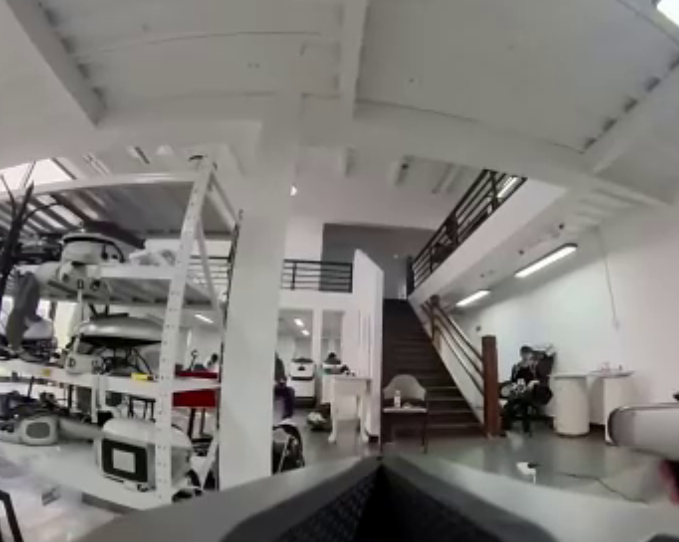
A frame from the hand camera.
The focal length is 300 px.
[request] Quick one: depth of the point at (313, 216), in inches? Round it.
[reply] About 288 in
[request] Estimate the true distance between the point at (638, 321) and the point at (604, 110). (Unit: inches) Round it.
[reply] About 88 in
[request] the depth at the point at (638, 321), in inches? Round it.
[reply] About 89 in
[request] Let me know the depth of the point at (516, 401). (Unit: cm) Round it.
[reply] About 317 cm
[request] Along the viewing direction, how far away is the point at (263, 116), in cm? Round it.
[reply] About 182 cm
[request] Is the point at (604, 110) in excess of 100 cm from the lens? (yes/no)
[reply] Yes
